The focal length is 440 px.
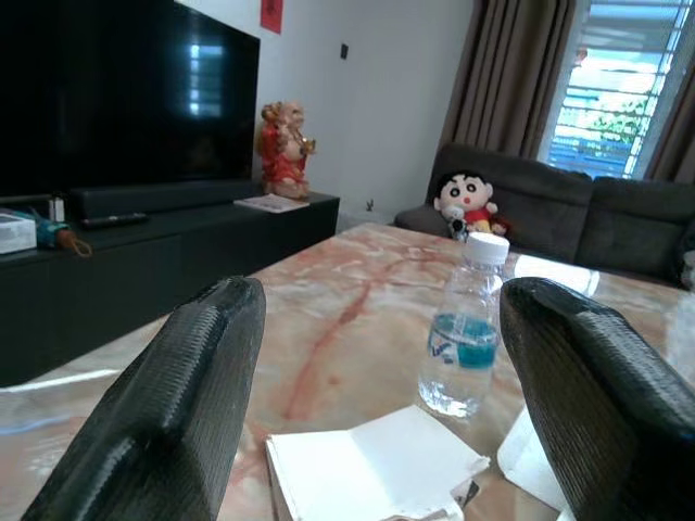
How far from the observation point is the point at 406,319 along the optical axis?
0.488m

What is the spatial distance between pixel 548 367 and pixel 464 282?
0.772 ft

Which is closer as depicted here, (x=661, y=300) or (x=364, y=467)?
(x=364, y=467)

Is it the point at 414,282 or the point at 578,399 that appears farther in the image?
the point at 414,282

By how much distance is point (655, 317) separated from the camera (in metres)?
0.628

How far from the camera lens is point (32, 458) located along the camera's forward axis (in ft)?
0.746

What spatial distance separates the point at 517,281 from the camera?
96mm

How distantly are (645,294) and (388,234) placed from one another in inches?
17.86

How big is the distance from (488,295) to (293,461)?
165 millimetres

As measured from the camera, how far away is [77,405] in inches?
10.50

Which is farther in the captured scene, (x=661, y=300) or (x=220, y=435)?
(x=661, y=300)

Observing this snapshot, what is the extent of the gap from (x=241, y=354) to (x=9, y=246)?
103.3 cm

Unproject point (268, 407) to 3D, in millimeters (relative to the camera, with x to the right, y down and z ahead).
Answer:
(-59, 103, 306)

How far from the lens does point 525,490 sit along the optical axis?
26.4cm

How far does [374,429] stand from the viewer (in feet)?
0.933

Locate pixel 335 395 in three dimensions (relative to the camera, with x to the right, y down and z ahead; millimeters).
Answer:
(-13, 103, 332)

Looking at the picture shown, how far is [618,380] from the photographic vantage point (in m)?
0.061

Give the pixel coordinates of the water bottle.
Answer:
(463, 326)
